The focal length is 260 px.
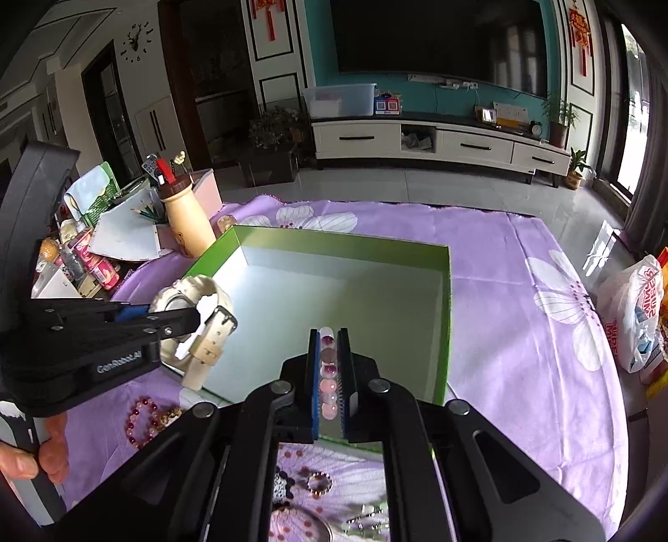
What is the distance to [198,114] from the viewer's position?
210.0 centimetres

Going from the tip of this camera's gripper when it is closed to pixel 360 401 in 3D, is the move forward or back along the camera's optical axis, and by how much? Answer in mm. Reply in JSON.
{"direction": "back", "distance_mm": 56}

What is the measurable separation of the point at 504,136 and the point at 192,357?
199.6 centimetres

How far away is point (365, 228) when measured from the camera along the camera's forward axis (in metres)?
0.42

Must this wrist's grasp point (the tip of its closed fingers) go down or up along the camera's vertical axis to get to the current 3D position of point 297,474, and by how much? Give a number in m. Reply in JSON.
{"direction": "down", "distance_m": 0.137}

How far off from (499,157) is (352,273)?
180.4 cm

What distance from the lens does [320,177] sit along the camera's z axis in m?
1.73

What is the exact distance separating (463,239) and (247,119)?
3717 millimetres

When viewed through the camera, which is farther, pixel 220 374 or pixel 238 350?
pixel 238 350

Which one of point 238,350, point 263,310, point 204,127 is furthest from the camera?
point 204,127

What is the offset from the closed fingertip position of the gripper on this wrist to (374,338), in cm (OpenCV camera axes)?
(4.6, 3.4, 13.2)

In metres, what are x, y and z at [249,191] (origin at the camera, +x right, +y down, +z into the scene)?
(-0.580, -0.571, 1.719)

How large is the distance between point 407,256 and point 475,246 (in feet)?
0.55

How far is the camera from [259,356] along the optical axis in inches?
10.27

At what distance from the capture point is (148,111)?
182.0 centimetres

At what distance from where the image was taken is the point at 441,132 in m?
1.42

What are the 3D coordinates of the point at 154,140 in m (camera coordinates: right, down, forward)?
(-1.936, -1.443, 2.065)

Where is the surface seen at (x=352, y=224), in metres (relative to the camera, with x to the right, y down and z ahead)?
(0.039, -0.080, 0.429)

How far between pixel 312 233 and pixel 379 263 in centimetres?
8.5

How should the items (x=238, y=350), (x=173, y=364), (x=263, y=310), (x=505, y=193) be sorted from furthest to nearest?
(x=505, y=193)
(x=263, y=310)
(x=238, y=350)
(x=173, y=364)

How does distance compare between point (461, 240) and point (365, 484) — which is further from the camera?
point (461, 240)

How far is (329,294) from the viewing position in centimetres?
31.5

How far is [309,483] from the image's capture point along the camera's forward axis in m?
0.16

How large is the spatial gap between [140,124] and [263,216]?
9.474 ft

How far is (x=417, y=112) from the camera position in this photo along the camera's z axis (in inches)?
62.00

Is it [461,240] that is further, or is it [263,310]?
[461,240]

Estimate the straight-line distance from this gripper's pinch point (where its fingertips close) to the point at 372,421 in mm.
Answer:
63
